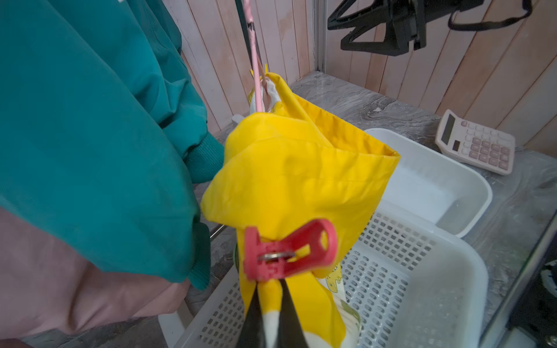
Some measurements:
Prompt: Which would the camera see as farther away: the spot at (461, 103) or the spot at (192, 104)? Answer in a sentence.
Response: It's the spot at (461, 103).

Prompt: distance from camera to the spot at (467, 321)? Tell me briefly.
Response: Roughly 20.4 centimeters from the viewpoint.

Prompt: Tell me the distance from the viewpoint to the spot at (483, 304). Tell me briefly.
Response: Close to 21.1 centimeters.

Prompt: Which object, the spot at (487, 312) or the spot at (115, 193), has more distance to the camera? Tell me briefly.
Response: The spot at (487, 312), I'd say.

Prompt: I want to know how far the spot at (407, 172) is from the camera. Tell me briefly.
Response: Depth: 44.0 centimeters.

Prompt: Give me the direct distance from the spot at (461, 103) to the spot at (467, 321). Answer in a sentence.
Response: My estimate is 55.4 centimeters.

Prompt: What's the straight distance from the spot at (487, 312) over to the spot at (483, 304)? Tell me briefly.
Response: Roughly 13.0 centimeters.

